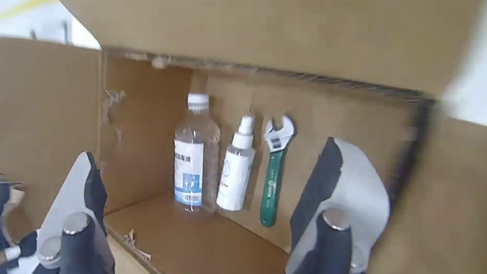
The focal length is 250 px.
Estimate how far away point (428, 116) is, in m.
0.109
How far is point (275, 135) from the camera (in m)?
0.317
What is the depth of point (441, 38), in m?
0.084
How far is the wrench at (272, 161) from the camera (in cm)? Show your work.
Physical span: about 14.5 cm
Endpoints: (260, 220), (282, 117)
Apparent span = sqrt((282 - 260)^2 + (220 - 117)^2) = 105 px
Distance from the camera = focal length * physical span / apparent span = 250 * 14.5 / 105 = 34.5 cm
